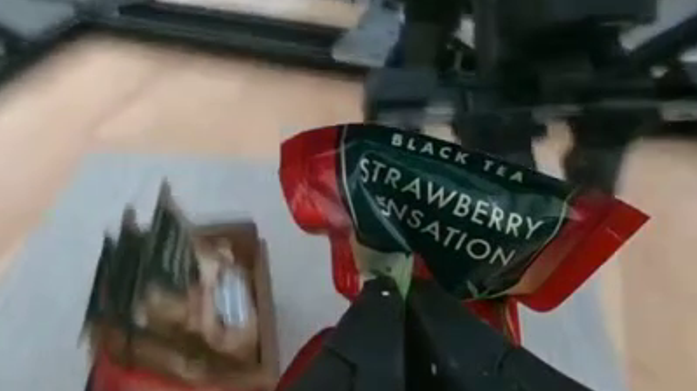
From the camera's point of view, how much farther is point [65, 75] than the red tea sachet at [467, 215]?
A) 42.5 cm
B) 28.2 cm
C) 63.9 cm
A) 42.5 cm
What's the camera depth reading for point [549, 339]?
A) 169.9 cm
B) 55.2 cm
C) 31.5 cm
D) 96.8 cm
C) 31.5 cm
Is point [621, 266] nearer the camera than point [196, 46] is?
A) Yes
B) No
A) Yes
please estimate depth for point [694, 290]
A) 55.1 cm
B) 21.3 cm
C) 13.3 cm
D) 34.3 cm
D) 34.3 cm
At what distance from the camera does point [365, 276] appear?
A) 11.8 cm
B) 5.5 cm
A) 11.8 cm
How far away from the viewer does point [458, 86] sit?
A) 73.2 cm
B) 26.8 cm
C) 44.3 cm
D) 16.2 cm
B) 26.8 cm
